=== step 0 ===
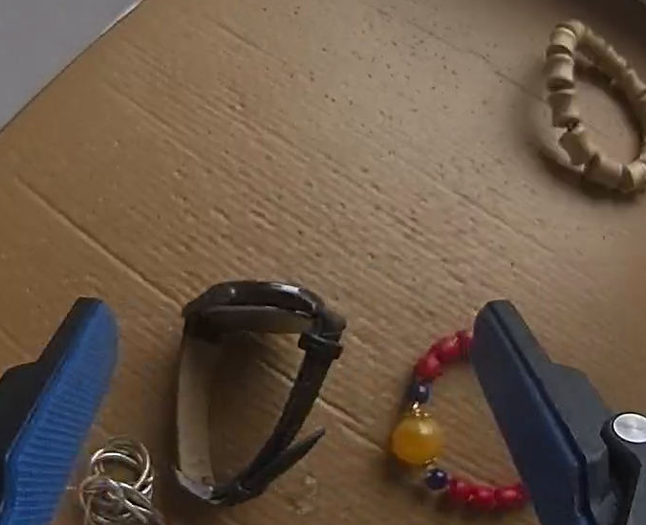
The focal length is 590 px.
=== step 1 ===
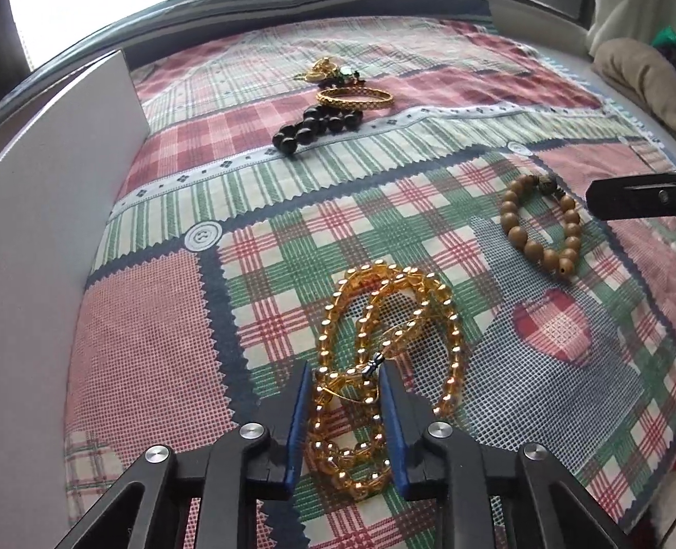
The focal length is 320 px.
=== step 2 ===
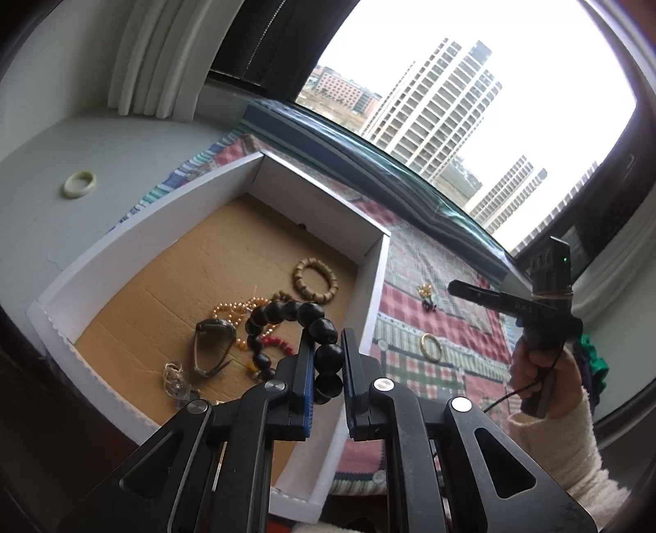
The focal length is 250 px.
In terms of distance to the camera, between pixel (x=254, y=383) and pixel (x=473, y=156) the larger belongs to pixel (x=473, y=156).
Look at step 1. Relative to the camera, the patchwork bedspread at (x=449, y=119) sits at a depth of 9.2 inches.
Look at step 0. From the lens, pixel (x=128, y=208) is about 8.4 inches away.
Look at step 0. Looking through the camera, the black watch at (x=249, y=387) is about 7.8 inches away.
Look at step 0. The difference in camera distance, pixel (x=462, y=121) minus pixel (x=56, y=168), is 1.7 inches.
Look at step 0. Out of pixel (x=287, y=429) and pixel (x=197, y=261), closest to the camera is pixel (x=287, y=429).
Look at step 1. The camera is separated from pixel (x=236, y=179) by 7.7 inches.
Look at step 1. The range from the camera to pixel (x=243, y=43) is 16.3 inches.
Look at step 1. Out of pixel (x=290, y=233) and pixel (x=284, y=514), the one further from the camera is pixel (x=290, y=233).
